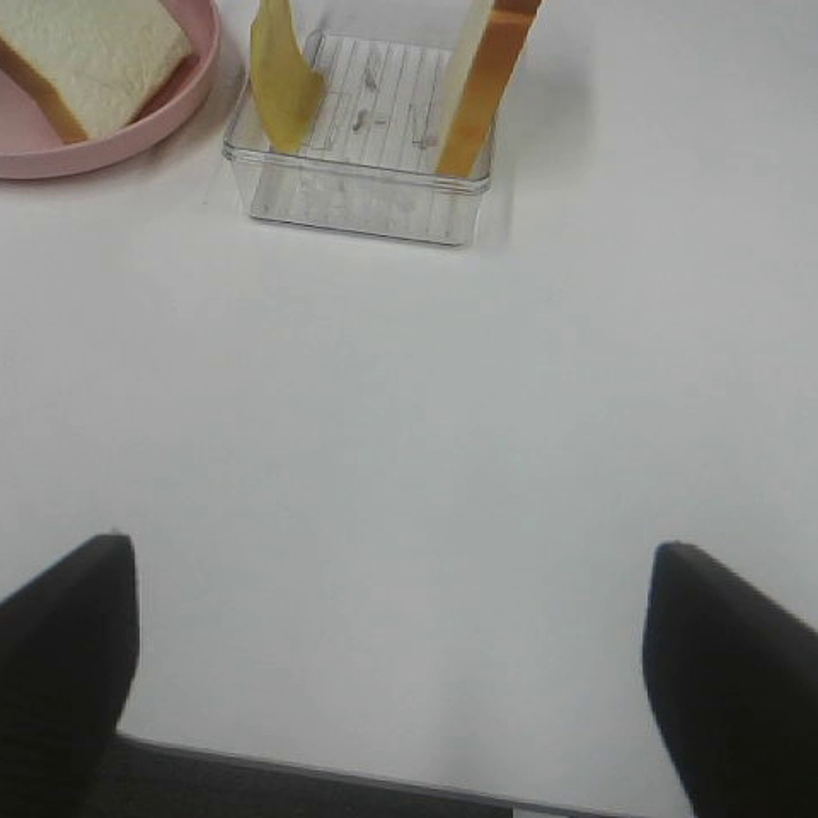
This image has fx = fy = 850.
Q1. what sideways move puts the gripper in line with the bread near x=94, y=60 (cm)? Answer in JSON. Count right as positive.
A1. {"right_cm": -15.9}

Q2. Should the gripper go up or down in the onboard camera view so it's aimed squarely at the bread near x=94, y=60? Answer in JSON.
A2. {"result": "up"}

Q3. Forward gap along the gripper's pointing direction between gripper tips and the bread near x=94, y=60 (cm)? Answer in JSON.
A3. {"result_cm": 40.5}

